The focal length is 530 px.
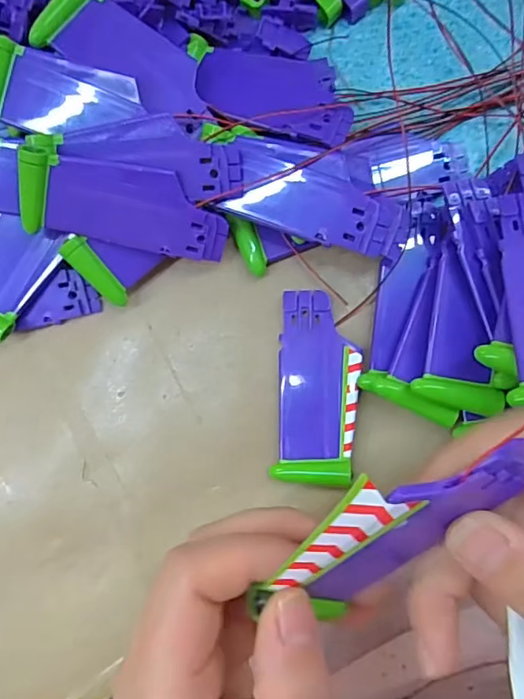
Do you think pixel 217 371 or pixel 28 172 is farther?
pixel 217 371

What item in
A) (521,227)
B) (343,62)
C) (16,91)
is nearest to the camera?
(521,227)

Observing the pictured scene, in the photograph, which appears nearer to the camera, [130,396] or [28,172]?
[28,172]

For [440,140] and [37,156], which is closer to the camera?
[37,156]

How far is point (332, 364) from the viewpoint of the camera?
0.25 metres

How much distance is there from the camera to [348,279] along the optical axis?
25.6 centimetres

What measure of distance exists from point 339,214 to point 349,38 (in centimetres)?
10.0

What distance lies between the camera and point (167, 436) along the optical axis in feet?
0.86

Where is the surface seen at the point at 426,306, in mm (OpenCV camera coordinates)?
(73, -19, 234)

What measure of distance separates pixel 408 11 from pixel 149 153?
147 mm

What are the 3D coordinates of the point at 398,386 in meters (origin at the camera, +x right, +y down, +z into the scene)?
(0.059, 0.016, 0.228)

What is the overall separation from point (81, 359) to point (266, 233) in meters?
0.11

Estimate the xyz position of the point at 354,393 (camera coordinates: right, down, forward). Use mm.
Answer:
(43, 21, 246)

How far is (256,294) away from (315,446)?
7.8 cm

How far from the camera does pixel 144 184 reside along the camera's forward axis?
230 mm

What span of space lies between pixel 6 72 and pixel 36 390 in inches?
5.76

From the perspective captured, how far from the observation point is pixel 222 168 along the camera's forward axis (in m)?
0.23

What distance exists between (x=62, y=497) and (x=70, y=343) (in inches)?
3.02

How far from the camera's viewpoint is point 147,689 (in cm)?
14.3

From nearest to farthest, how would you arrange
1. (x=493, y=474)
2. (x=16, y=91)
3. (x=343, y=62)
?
(x=493, y=474) < (x=16, y=91) < (x=343, y=62)

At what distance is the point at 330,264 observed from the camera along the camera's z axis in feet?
0.85

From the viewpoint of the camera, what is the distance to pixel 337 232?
9.18 inches

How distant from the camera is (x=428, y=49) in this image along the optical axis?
10.13 inches
